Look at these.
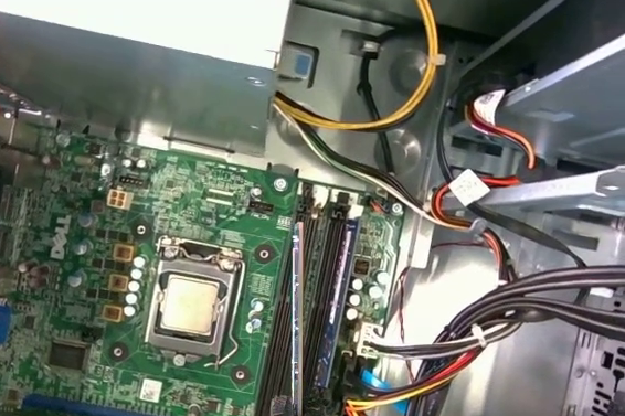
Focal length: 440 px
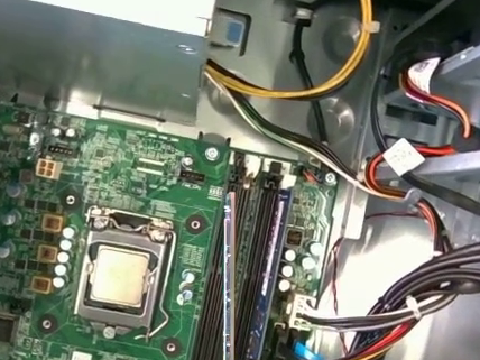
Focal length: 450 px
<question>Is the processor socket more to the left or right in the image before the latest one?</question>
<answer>Left</answer>
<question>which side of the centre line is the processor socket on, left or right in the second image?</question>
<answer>Left</answer>
